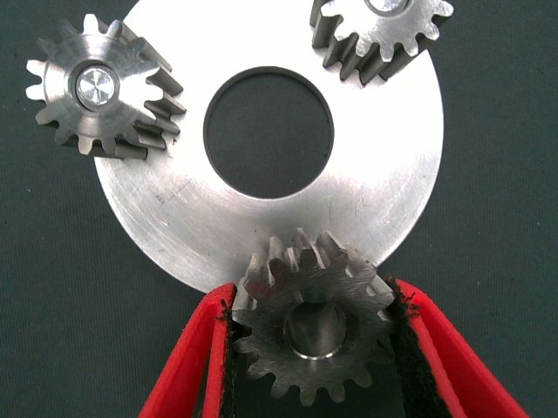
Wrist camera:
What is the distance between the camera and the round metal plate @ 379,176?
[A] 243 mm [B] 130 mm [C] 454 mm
[B] 130 mm

